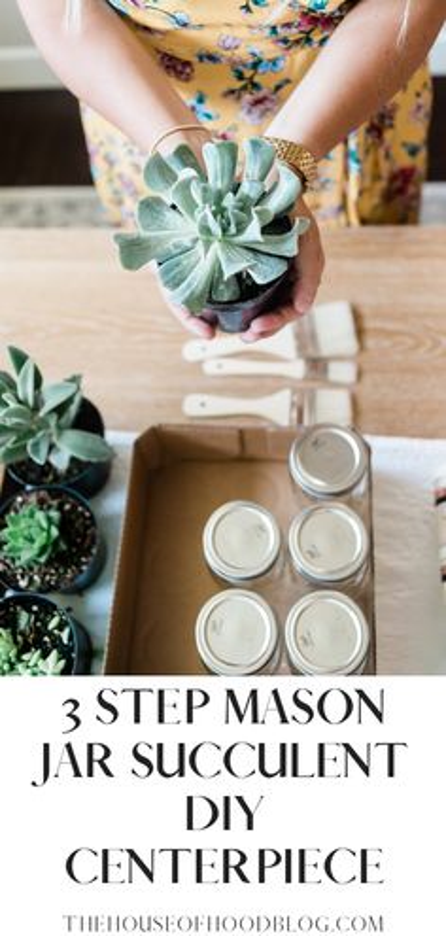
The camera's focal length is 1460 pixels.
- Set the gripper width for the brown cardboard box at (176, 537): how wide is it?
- 0.25 metres
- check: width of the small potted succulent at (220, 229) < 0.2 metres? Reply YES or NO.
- YES
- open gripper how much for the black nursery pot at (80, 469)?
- 0.10 metres
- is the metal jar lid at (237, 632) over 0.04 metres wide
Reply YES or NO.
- YES
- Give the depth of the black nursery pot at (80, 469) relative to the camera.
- 1.33 metres
